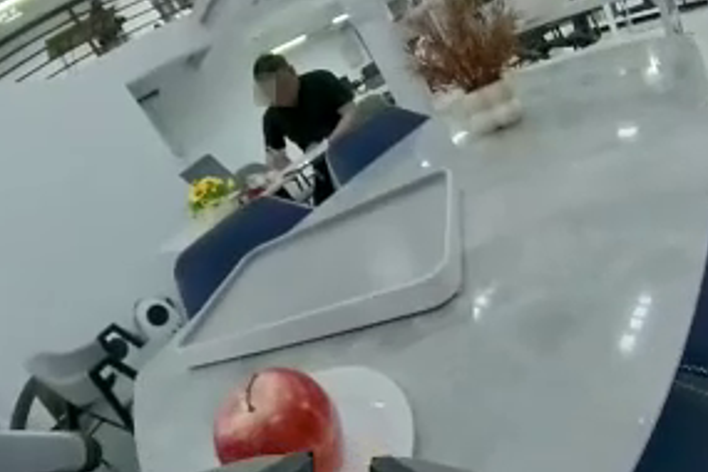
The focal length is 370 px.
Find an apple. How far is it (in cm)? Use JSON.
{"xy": [279, 411], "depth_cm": 19.9}
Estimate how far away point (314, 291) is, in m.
0.43
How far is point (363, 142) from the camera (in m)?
0.94
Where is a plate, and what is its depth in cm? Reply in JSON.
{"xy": [373, 411], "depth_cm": 24.2}
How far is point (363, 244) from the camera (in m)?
0.46
